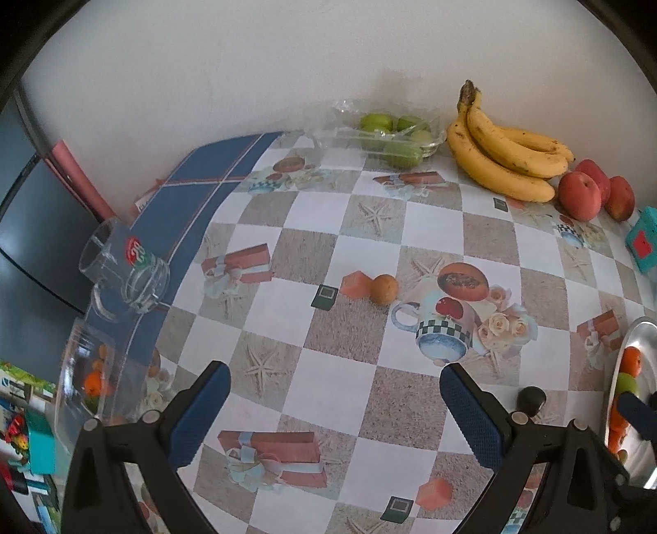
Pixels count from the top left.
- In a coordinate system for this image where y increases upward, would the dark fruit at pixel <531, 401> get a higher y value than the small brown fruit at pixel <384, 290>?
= no
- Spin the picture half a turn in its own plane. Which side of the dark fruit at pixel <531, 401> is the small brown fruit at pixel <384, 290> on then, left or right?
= right
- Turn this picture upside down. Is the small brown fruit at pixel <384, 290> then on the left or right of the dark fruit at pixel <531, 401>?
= right
